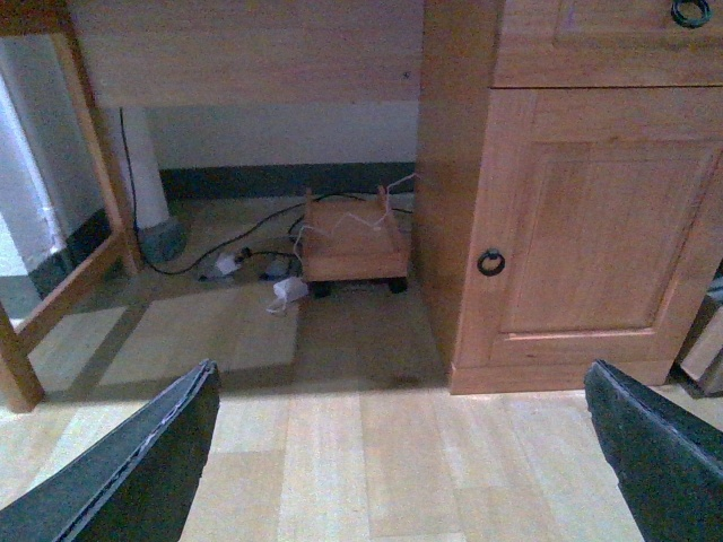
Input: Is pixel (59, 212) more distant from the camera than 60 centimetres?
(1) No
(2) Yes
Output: 2
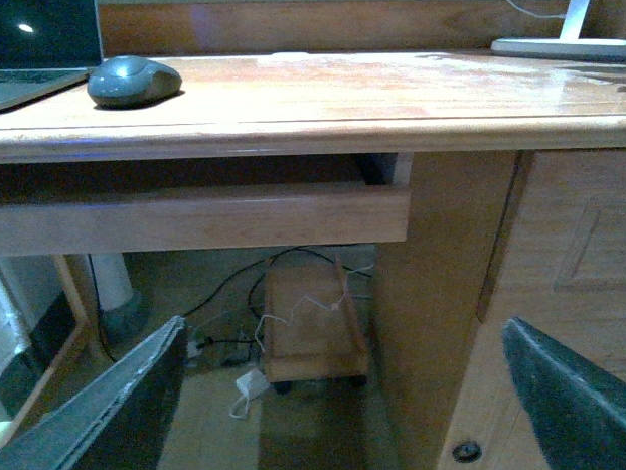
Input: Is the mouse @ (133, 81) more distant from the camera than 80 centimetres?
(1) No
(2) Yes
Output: 1
